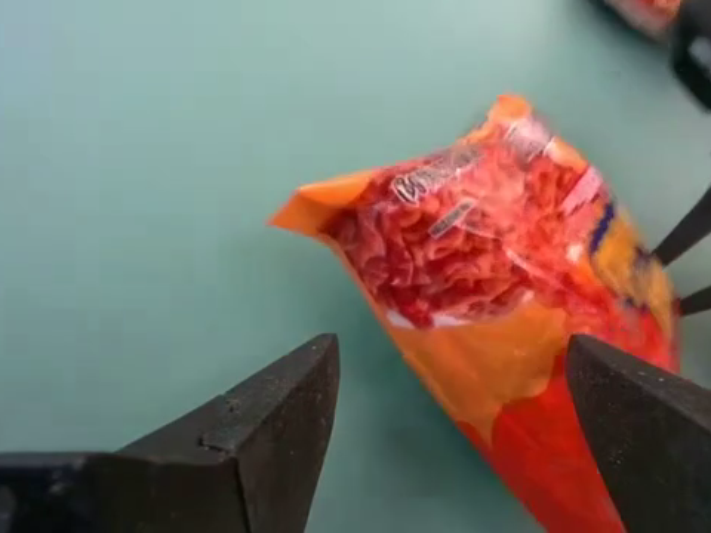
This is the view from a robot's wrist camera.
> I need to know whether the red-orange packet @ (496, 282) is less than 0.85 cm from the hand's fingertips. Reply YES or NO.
NO
